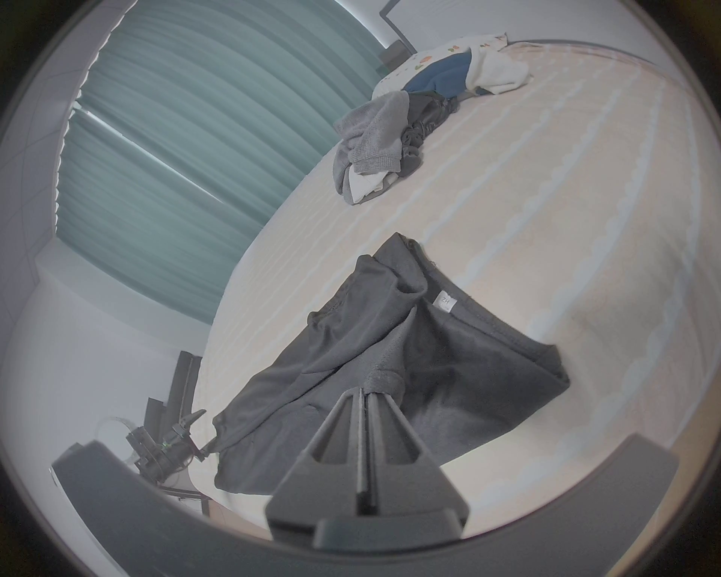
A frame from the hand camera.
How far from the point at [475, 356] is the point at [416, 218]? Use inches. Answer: approximately 7.4 in
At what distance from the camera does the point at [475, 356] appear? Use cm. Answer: approximately 12.2 cm
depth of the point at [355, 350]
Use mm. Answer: approximately 190 mm
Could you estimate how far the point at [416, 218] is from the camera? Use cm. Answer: approximately 24.7 cm
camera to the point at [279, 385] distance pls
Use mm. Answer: approximately 273 mm
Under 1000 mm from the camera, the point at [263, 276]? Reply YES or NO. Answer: YES
